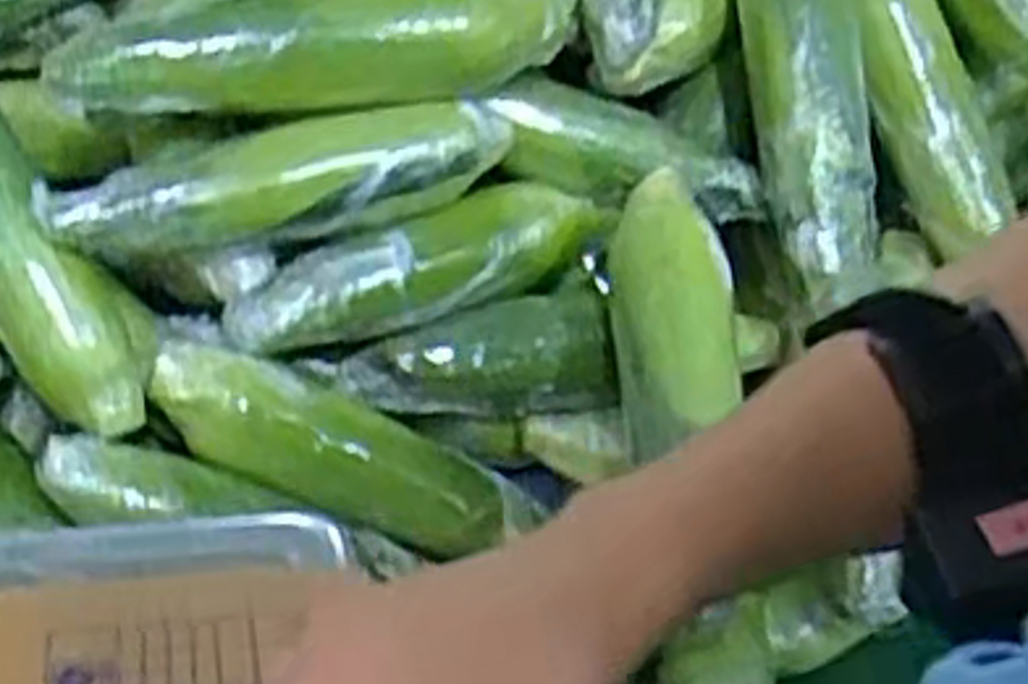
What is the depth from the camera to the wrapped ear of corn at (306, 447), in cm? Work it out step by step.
Edge pixels: (150, 377), (506, 526)
Real span across the view: about 18.7 cm
Span in pixels = sqrt((506 - 150)^2 + (526 - 377)^2) = 386 px
Focal length: about 1500 px
Distance from the camera = focal length * real span / span in pixels = 1500 * 18.7 / 386 = 72.7 cm
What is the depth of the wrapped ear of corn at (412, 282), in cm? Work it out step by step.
Edge pixels: (225, 333), (596, 210)
Real span across the view: about 19.1 cm
Span in pixels = sqrt((596 - 225)^2 + (333 - 210)^2) = 391 px
Distance from the camera = focal length * real span / span in pixels = 1500 * 19.1 / 391 = 73.3 cm
